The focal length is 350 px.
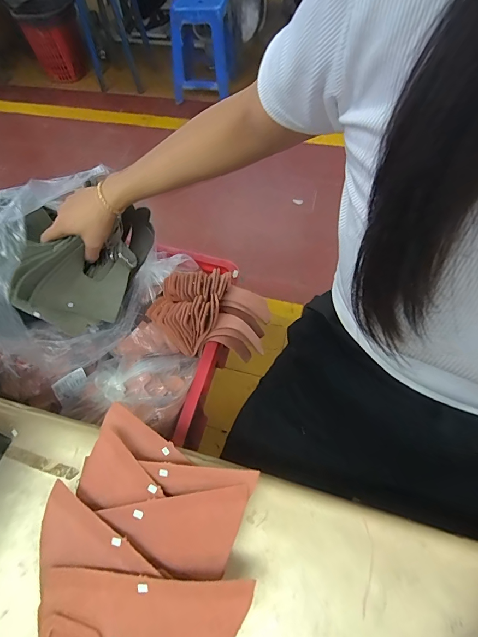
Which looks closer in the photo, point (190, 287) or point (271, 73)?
point (271, 73)

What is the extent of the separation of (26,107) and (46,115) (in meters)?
0.15

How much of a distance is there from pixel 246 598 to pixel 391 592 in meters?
0.13

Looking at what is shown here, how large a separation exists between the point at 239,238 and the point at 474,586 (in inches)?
57.53

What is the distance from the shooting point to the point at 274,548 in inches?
12.18

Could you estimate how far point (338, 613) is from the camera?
0.29m

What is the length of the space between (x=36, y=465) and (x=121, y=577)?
5.76 inches

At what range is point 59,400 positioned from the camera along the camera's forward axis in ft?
1.96

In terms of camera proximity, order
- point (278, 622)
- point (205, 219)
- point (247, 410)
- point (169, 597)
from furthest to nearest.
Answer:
1. point (205, 219)
2. point (247, 410)
3. point (278, 622)
4. point (169, 597)

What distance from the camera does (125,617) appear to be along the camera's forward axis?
255 millimetres

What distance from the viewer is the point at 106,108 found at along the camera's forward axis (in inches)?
77.26

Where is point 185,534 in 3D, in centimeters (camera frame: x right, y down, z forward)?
(-4.5, 17.4, 28.4)

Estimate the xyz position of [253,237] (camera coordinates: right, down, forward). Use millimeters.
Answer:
(58, -380, 1630)

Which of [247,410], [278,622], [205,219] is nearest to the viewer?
[278,622]

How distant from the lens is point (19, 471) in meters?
0.33

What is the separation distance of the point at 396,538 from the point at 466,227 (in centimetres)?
26.6

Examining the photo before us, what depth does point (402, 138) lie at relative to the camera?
18.3 centimetres

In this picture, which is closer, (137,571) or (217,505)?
(137,571)

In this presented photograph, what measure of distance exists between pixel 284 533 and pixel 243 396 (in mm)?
844

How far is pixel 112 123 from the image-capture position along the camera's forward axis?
194.2 cm

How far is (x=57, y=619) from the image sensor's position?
0.26m

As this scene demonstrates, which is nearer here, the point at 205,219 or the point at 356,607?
the point at 356,607

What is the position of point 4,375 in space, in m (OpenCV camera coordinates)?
(-0.406, 0.098, 0.577)
